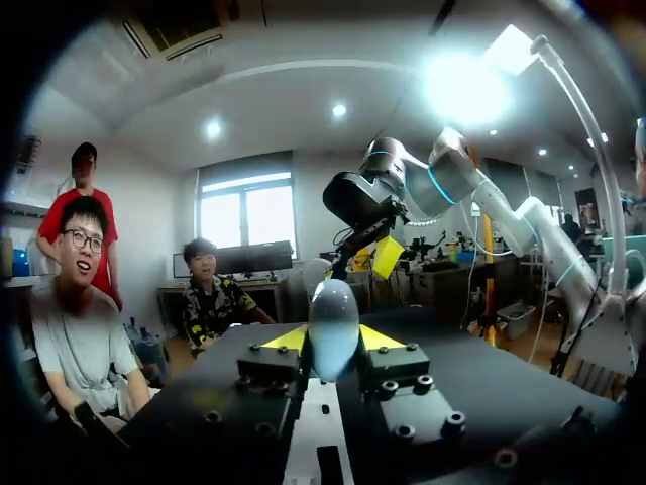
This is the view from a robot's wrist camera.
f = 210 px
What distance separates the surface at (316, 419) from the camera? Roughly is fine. 0.2 meters
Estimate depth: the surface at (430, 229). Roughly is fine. 2.8 meters
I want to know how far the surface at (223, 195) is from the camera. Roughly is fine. 2.8 meters
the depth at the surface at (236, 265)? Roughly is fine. 2.3 meters
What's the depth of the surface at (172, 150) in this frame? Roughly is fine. 2.0 meters
